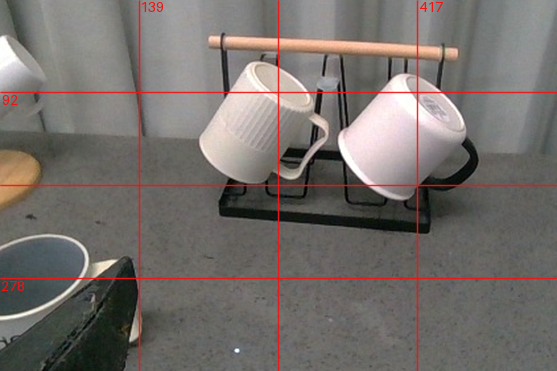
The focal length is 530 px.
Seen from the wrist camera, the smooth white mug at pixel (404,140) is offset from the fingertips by 8.4 cm to the right.
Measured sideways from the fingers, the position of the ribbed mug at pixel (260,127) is 4.5 cm to the left.
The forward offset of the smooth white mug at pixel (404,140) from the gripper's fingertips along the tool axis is 33.1 cm.
